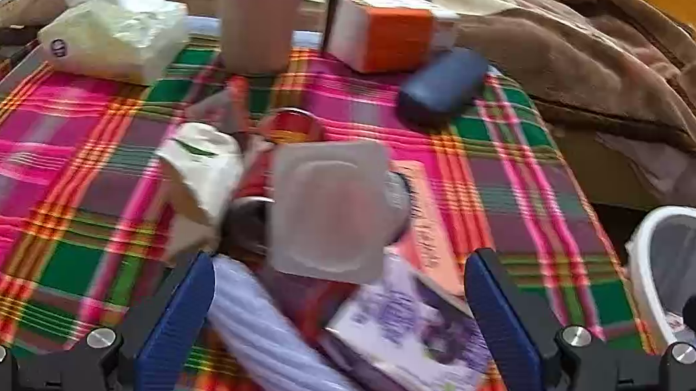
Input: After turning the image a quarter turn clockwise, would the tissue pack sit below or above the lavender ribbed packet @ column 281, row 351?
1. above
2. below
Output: 1
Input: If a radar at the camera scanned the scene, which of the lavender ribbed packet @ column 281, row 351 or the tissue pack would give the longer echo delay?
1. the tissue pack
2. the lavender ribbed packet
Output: 1
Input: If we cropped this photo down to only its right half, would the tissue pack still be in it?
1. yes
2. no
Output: 2
